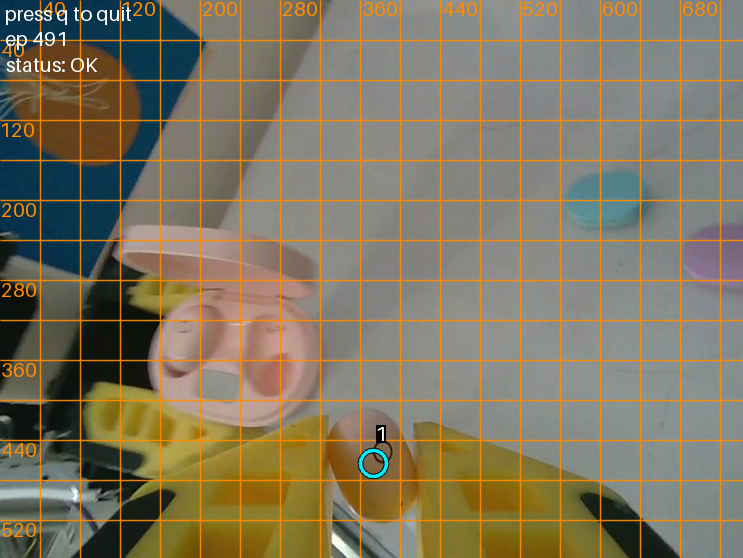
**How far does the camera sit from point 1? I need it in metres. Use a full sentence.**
Point 1 lies at roughly 0.08 m from the camera.

